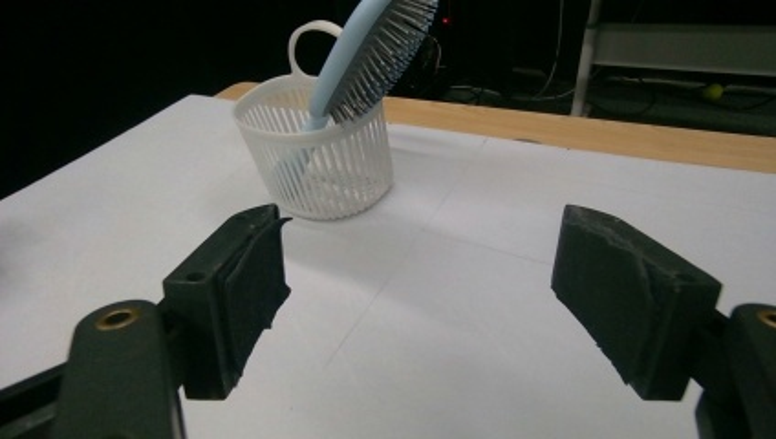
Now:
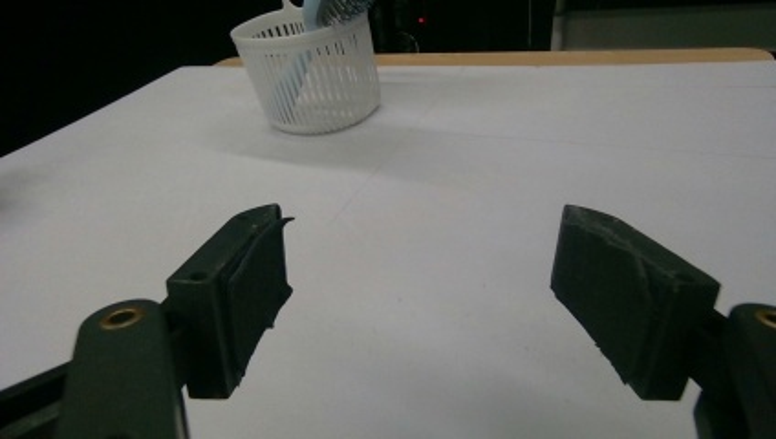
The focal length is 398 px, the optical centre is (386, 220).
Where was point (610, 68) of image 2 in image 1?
[649, 164]
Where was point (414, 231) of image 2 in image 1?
[418, 391]
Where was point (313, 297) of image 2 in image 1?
out of view
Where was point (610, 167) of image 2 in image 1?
hidden
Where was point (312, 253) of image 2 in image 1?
[304, 405]
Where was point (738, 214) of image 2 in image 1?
out of view
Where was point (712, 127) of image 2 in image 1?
[769, 277]
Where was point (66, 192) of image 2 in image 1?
[58, 264]
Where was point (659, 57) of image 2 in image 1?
[705, 143]
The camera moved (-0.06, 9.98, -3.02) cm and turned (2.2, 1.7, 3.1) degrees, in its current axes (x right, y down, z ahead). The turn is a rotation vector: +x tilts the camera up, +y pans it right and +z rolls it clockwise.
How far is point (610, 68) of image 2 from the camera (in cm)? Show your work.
Match in image 1: (649, 164)
Lens distortion: small
Without the rotation = (649, 164) rotated by (-2.2, -1.7, -3.1) degrees = (628, 167)
Disparity in y = 167 − 68 = 99 px
Pixels from centre = 167 − 220 = -53 px
Depth = (focal length × move down − pixels from centre × move ahead) / disparity = (398 × 9.98 − (-53) × (-3.02)) / 99 = (3972.04 − 160.06) / 99 = 3811.98 / 99 = 38.5 cm
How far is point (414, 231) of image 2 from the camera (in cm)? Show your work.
Match in image 1: (418, 391)
Lens distortion: small
Without the rotation = (418, 391) rotated by (-2.2, -1.7, -3.1) degrees = (416, 407)
Disparity in y = 407 − 231 = 176 px
Pixels from centre = 407 − 220 = 187 px
Depth = (focal length × move down − pixels from centre × move ahead) / disparity = (398 × 9.98 − 187 × (-3.02)) / 176 = (3972.04 − (-564.74)) / 176 = 4536.78 / 176 = 25.8 cm
